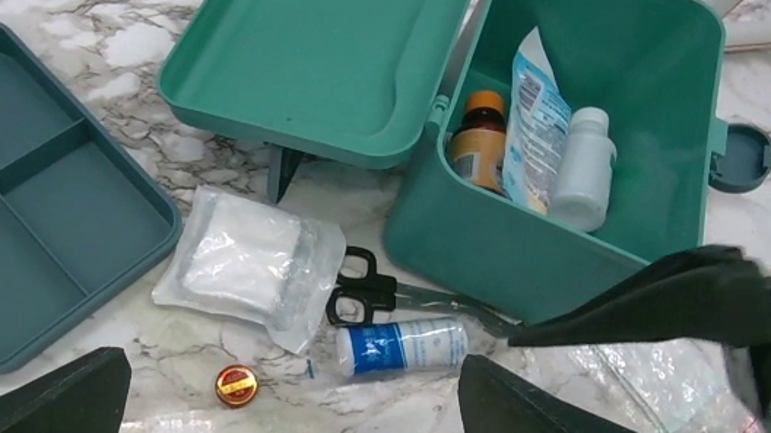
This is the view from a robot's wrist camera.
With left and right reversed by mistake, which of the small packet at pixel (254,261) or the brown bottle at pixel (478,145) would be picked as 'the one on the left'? the brown bottle
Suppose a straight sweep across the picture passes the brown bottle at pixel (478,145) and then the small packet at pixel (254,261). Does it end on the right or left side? left
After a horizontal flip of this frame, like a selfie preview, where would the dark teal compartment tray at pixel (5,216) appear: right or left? right
